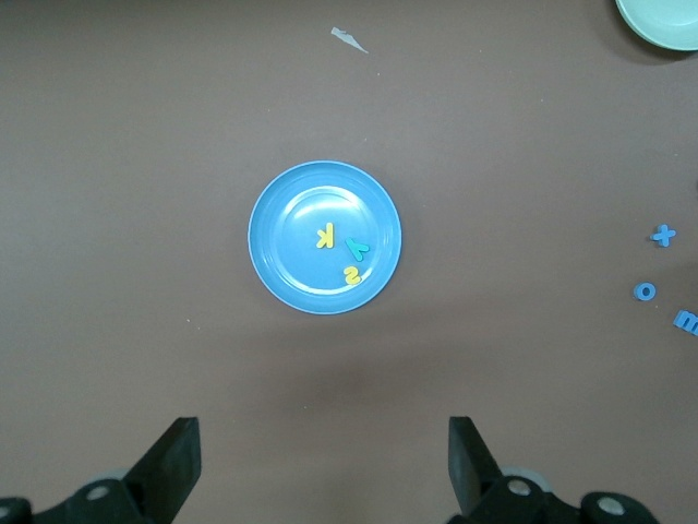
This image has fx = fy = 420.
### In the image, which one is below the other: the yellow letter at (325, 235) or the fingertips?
The fingertips.

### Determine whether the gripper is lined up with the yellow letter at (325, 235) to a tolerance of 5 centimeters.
No.

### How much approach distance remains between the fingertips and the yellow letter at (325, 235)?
Roughly 401 millimeters.

